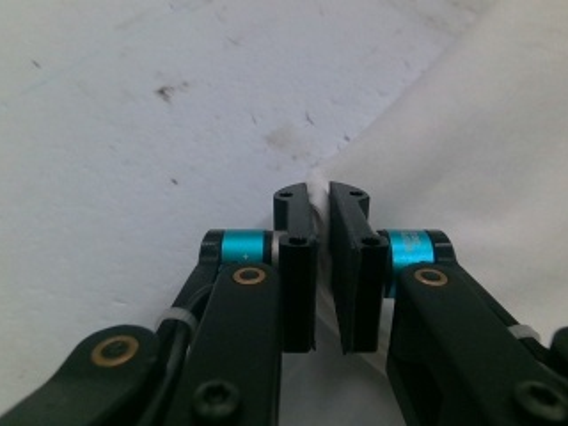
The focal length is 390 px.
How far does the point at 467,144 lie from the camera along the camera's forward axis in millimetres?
135

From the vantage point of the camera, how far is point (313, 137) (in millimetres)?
142

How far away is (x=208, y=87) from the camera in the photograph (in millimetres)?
154

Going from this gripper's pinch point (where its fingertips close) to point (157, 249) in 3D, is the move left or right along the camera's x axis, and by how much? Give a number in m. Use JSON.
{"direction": "left", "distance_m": 0.049}

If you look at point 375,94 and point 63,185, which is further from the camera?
point 375,94

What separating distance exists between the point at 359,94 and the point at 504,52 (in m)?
0.072

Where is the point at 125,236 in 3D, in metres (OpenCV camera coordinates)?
(-0.050, 0.007, 0.120)

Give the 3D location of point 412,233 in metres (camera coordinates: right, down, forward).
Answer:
(0.029, 0.005, 0.088)

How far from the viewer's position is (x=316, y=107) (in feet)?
0.490

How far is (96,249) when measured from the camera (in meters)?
0.118

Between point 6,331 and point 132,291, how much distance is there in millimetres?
34

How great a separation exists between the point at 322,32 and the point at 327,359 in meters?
0.140

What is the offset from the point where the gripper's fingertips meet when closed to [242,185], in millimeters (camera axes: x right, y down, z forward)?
(-24, -17, 17)

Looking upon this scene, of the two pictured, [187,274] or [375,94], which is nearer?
[187,274]

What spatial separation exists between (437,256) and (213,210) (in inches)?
2.79

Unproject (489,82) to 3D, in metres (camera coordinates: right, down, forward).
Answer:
(0.084, -0.053, 0.156)

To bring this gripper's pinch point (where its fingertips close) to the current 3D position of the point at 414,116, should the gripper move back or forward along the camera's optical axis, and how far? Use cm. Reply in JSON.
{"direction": "forward", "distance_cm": 2.8}

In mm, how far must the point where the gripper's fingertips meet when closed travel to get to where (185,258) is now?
40

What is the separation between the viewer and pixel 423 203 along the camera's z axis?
12.1 centimetres

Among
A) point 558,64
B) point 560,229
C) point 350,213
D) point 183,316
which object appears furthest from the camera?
point 558,64

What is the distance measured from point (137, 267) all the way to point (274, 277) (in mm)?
60

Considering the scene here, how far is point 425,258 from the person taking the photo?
8.3 cm

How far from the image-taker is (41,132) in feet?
0.462

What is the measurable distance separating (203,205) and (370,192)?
0.176 ft

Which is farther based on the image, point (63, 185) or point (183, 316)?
point (63, 185)

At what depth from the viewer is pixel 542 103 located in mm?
149

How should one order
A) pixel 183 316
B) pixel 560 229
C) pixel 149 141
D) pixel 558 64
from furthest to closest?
pixel 558 64
pixel 149 141
pixel 560 229
pixel 183 316
